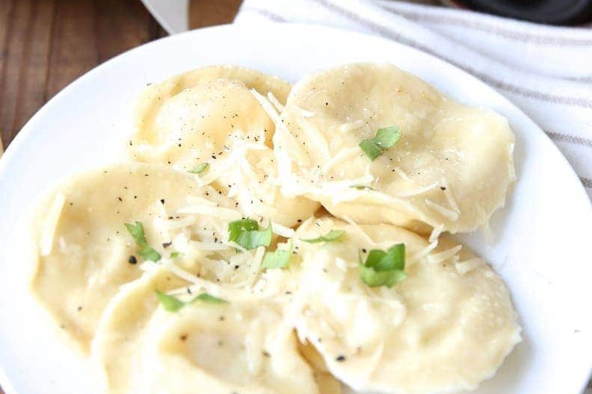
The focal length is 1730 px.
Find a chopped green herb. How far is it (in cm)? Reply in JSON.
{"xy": [179, 304], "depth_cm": 53.4}
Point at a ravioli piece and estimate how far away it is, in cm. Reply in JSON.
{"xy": [212, 384], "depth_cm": 51.7}
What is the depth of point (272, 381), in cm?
52.3
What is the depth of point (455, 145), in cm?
59.9
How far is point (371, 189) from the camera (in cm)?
56.8
